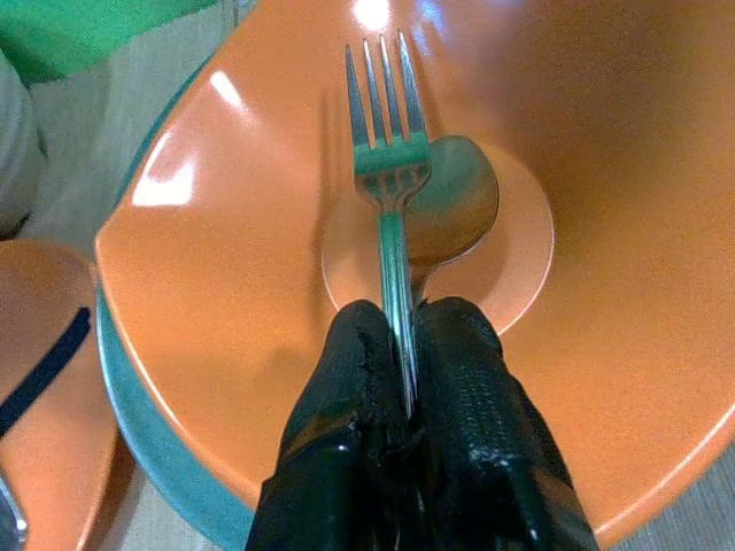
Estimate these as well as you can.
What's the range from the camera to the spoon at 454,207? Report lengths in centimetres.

approximately 15 cm

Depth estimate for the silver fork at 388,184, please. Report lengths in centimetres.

approximately 13 cm

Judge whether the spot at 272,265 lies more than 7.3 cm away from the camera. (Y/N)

Y

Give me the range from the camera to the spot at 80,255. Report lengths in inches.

approximately 10 in

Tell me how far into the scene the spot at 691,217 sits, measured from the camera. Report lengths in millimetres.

approximately 106 mm

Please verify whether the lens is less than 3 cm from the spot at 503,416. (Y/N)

N

